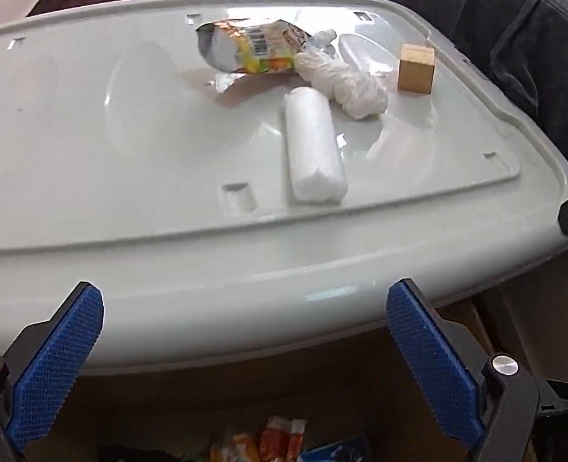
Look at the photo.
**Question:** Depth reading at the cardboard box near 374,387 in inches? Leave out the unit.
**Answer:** 17.1

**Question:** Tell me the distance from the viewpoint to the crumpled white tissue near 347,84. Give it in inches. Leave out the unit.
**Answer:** 11.6

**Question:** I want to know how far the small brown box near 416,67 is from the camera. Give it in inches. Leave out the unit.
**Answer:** 12.6

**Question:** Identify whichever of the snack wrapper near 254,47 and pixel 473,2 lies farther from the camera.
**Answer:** pixel 473,2

